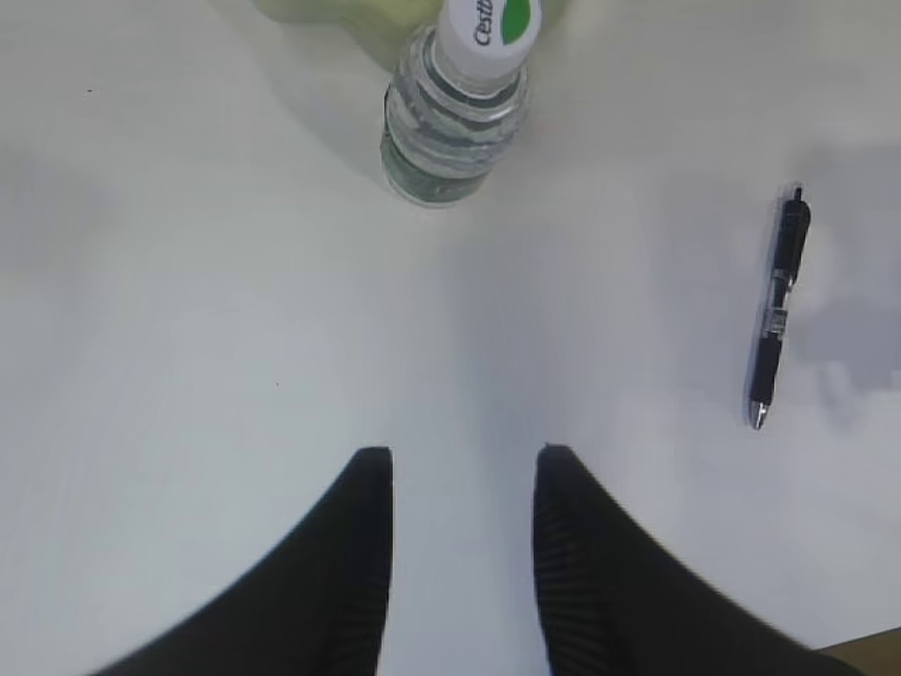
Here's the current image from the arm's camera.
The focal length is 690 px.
Question: If the gripper moves 4 inches in the direction it points, is it still short of the bottle seen at (458, 90), or not? True or false?
Answer: True.

Question: In gripper-forward terms, how far away is the pen seen at (796, 211) from the tips? Use inches. Use a full sentence.
Answer: The approach-axis offset between the TCP and the pen seen at (796, 211) is 12.5 inches.

Question: What's the planar correction from the current tool axis to the bottle seen at (458, 90)? Use inches. Use a full sentence.
Answer: You point straight at the bottle seen at (458, 90) after moving 0.0 inches to the left and 2.4 inches up.

Question: Is the pen seen at (796, 211) sitting left or right of the fingertips? Use a full sentence.
Answer: To line up with the pen seen at (796, 211), the gripper must shift right.

